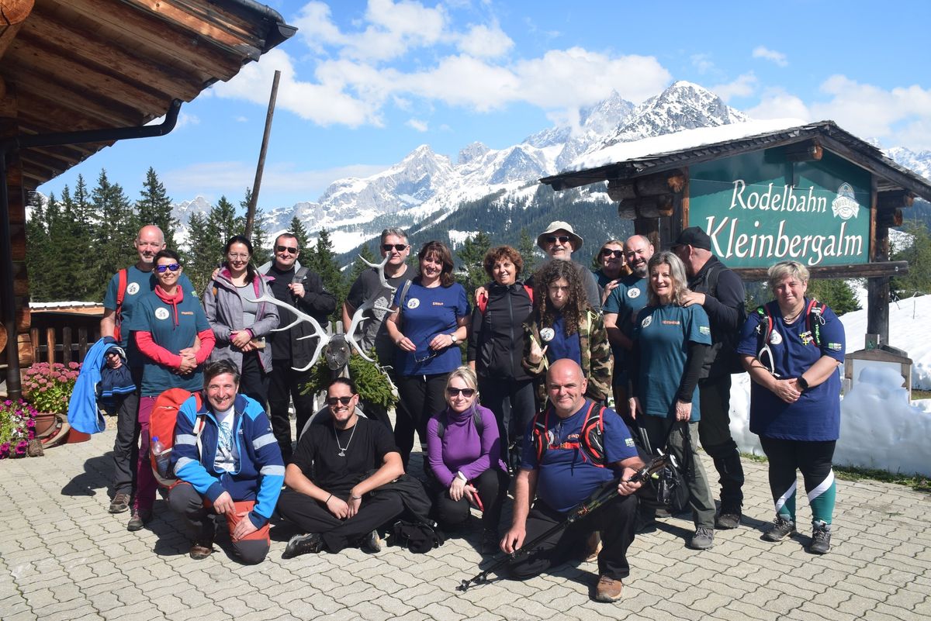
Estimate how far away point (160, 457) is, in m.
4.410
